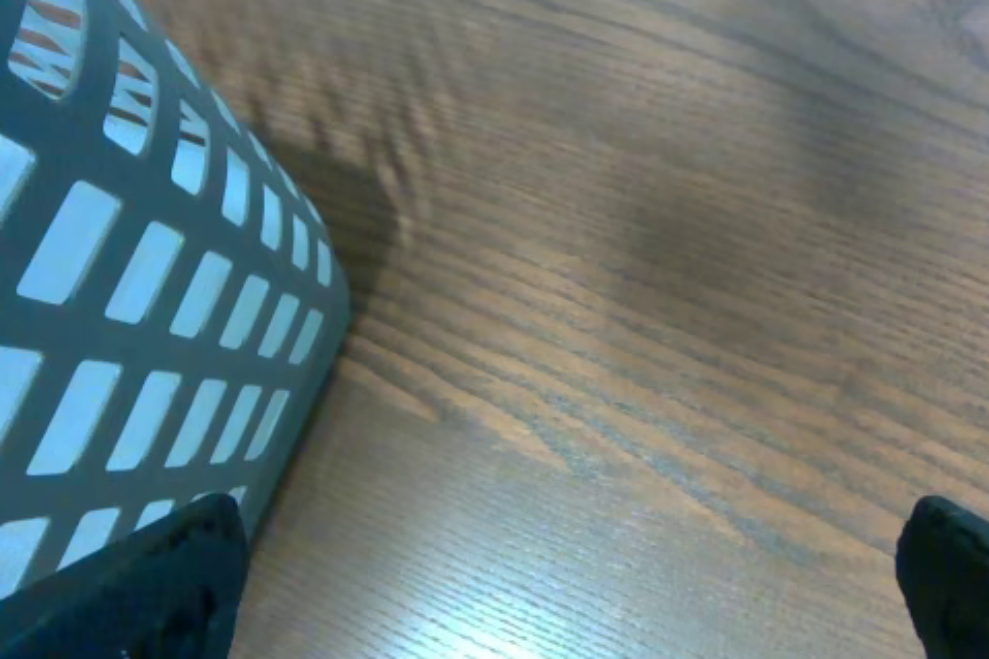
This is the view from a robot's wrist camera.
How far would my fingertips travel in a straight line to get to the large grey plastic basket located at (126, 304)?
Roughly 12.0 centimeters.
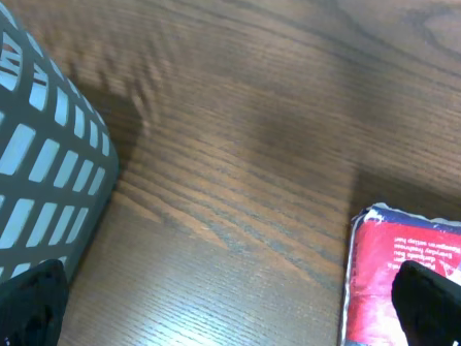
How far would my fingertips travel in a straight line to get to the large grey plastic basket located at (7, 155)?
Roughly 11.9 centimeters.
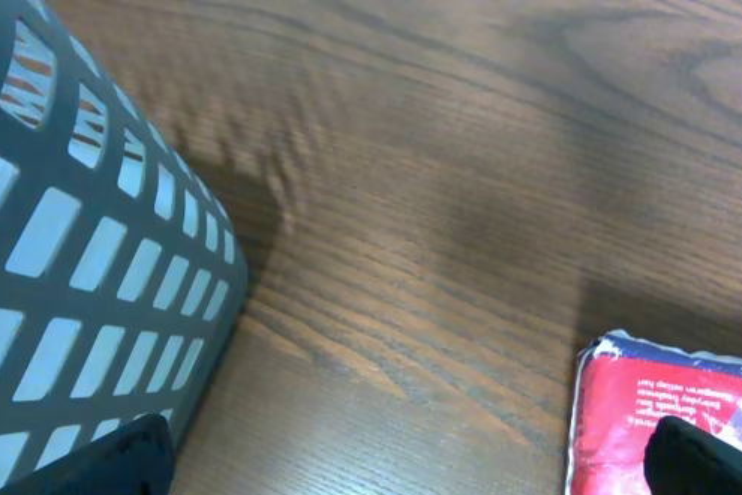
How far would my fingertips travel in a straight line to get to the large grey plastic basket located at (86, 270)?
Roughly 11.9 centimeters.
